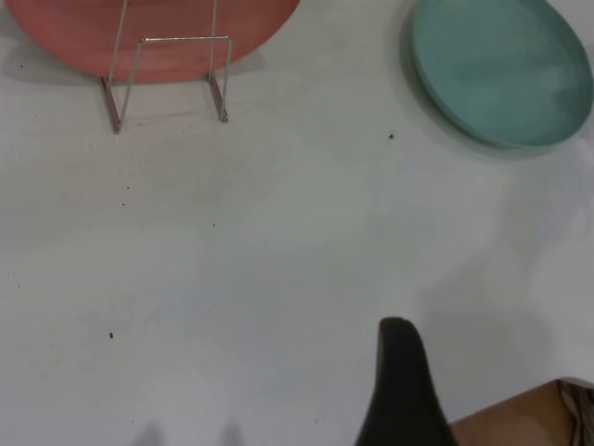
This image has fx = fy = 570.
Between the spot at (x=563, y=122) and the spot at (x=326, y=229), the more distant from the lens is the spot at (x=563, y=122).
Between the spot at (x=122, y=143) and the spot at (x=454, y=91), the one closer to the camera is the spot at (x=122, y=143).
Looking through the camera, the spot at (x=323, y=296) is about 43.4 centimeters away.
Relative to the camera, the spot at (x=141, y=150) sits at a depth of 43.2 centimeters.
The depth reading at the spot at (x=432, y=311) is 45.7 centimeters.
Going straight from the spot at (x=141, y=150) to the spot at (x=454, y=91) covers 29.4 centimeters.
